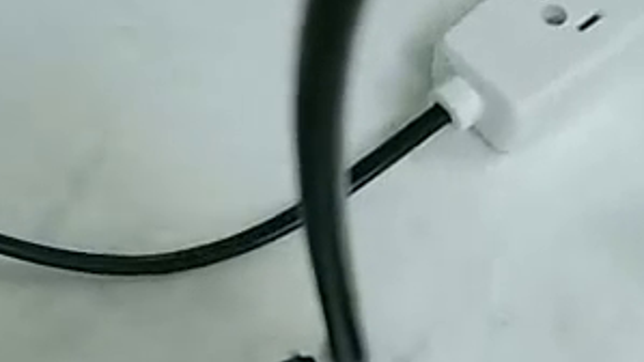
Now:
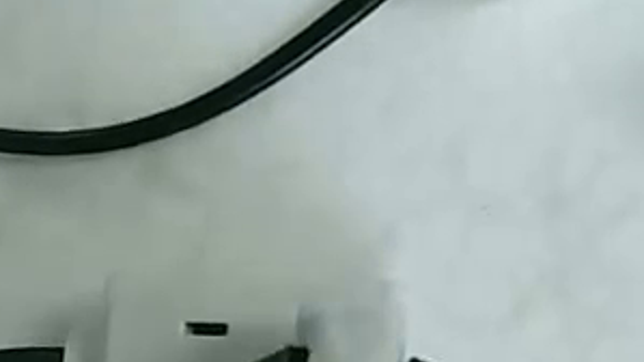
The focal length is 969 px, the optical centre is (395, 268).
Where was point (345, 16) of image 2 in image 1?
[377, 163]
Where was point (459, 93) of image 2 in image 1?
[476, 228]
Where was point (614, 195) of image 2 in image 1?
[617, 313]
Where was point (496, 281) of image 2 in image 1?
out of view
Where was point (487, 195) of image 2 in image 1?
[504, 312]
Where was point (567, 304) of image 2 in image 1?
out of view
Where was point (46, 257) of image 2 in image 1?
out of view
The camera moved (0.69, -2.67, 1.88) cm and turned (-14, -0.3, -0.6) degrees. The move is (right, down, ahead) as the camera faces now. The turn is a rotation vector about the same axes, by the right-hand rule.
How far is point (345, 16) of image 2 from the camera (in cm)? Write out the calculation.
Same point in image 1: (377, 163)
Lens distortion: small
With the camera's turn undone = (377, 163) rotated by (14, 0.3, 0.6) degrees = (384, -88)
Parallax in y = -88 - 16 = -104 px
Pixels from centre = -88 - 268 = -356 px
Depth = (focal length * move down - pixels from centre * move ahead) / parallax = (969 * (-2.67) - (-356) * 1.88) / (-104) = (-2587.23 - (-669.28)) / (-104) = -1917.95 / (-104) = 18.4 cm
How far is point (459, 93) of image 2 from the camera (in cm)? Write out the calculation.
Same point in image 1: (476, 228)
Lens distortion: small
With the camera's turn undone = (476, 228) rotated by (14, 0.3, 0.6) degrees = (486, -16)
Parallax in y = -16 - 93 = -109 px
Pixels from centre = -16 - 268 = -284 px
Depth = (focal length * move down - pixels from centre * move ahead) / parallax = (969 * (-2.67) - (-284) * 1.88) / (-109) = (-2587.23 - (-533.92)) / (-109) = -2053.31 / (-109) = 18.8 cm
